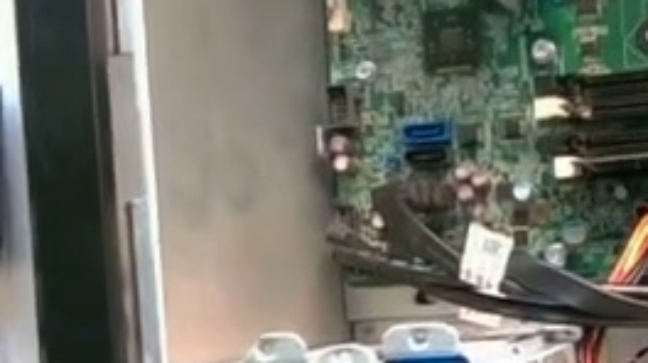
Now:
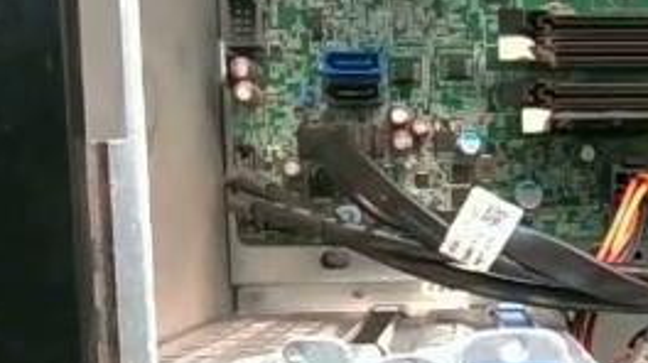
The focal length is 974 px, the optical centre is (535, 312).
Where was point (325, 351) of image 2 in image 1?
[288, 345]
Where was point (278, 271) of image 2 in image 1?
[383, 308]
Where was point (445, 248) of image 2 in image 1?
[463, 276]
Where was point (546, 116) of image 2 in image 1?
[575, 162]
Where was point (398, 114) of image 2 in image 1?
[461, 171]
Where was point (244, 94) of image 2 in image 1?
[341, 165]
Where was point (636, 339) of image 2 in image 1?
[647, 351]
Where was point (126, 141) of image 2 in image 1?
[143, 200]
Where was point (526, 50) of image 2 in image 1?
[557, 108]
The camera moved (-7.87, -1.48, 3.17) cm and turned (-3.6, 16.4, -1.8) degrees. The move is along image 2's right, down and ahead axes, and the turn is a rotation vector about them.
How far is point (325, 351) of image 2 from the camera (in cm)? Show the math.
Match in image 1: (288, 345)
Lens distortion: small
Corrected for the turn = (288, 345) rotated by (3.6, -16.4, 1.8) degrees = (-42, 270)
Shift in x = -42 − 325 = -367 px
Pixels from centre = -42 − 535 = -577 px
Depth = (focal length × move right − pixels from centre × move ahead) / shift = (974 × (-7.87) − (-577) × 3.17) / (-367) = (-7665.38 − (-1829.09)) / (-367) = -5836.29 / (-367) = 15.9 cm
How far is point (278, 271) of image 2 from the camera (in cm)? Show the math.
Match in image 1: (383, 308)
Lens distortion: small
Corrected for the turn = (383, 308) rotated by (3.6, -16.4, 1.8) degrees = (76, 233)
Shift in x = 76 − 278 = -202 px
Pixels from centre = 76 − 535 = -459 px
Depth = (focal length × move right − pixels from centre × move ahead) / shift = (974 × (-7.87) − (-459) × 3.17) / (-202) = (-7665.38 − (-1455.03)) / (-202) = -6210.35 / (-202) = 30.7 cm
